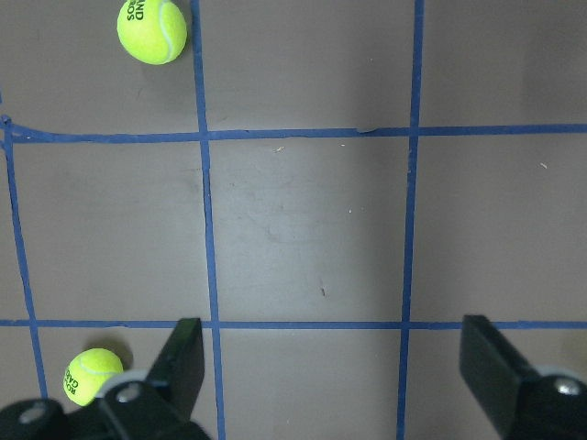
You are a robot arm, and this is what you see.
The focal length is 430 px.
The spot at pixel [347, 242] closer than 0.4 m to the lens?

Nope.

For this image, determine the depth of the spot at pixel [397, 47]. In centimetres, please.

Around 46.3 cm.

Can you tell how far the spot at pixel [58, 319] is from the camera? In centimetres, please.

Around 55.2 cm.

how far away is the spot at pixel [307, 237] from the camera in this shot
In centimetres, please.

Around 51.5 cm.

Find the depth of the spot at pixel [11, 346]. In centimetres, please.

Around 56.4 cm.

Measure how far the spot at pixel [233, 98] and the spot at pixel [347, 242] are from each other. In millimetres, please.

Around 212 mm.

